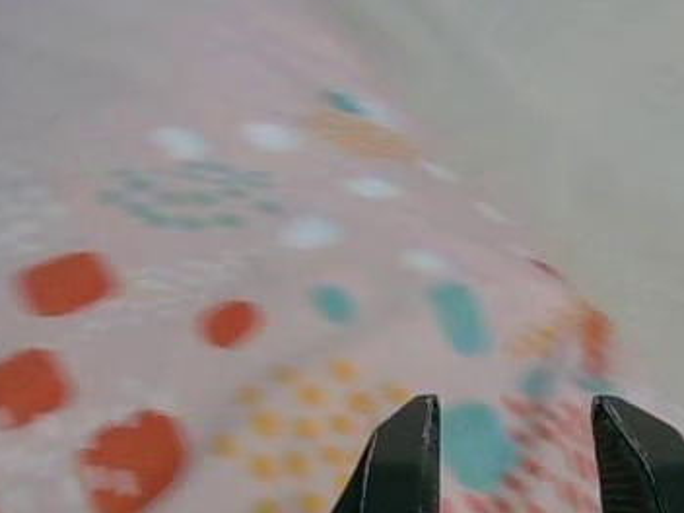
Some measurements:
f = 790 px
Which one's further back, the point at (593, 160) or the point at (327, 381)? The point at (593, 160)
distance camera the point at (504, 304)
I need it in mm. 283 mm
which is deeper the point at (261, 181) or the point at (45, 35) The point at (45, 35)
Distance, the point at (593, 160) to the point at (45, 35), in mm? 332 mm
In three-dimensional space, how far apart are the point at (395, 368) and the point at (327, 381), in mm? 23 mm
